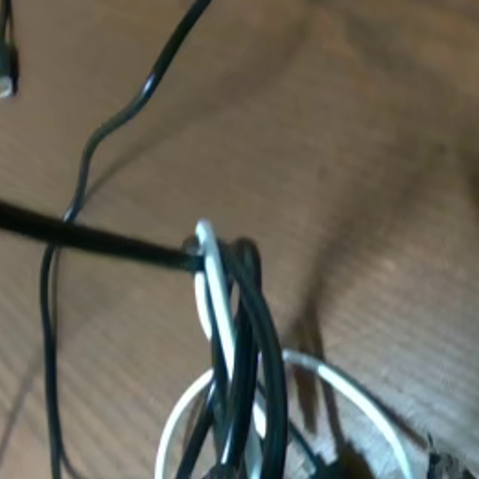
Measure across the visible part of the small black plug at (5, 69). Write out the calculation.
Real span ≈ 2.7 cm
Edge pixels: (5, 43), (5, 98)
Span in the image = 98 - 43 = 55 px
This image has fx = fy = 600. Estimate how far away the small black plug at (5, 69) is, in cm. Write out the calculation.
Depth = focal length * real span / span in the image = 600 * 2.7 / 55 = 29.5 cm
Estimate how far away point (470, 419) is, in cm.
15.6
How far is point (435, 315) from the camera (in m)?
0.164
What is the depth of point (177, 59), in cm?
22.4
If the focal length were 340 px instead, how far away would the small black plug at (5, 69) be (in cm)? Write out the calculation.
Depth = focal length * real span / span in the image = 340 * 2.7 / 55 = 16.7 cm
